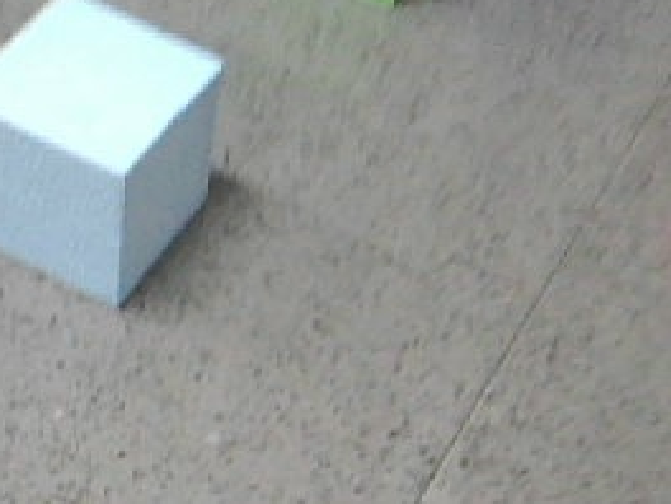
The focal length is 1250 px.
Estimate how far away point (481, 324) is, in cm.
41.2
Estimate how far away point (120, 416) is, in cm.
37.8
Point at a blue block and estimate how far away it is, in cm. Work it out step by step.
Pixel: (90, 118)
Edge pixels: (22, 261), (140, 24)
Apparent span = √((140 - 22)² + (261 - 24)²) = 265 px
Physical span ≈ 8.2 cm
Distance from the camera = focal length × physical span / apparent span = 1250 × 8.2 / 265 = 38.7 cm
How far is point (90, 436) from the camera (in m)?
0.373
